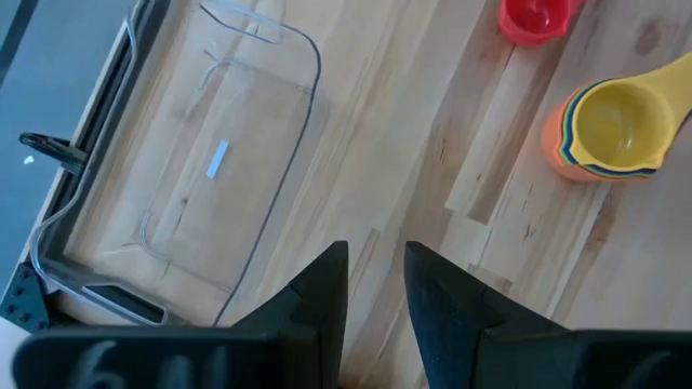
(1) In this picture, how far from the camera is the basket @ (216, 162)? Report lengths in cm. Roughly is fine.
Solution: 37 centimetres
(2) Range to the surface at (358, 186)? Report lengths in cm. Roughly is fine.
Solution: 36 centimetres
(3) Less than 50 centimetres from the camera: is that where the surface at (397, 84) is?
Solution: yep
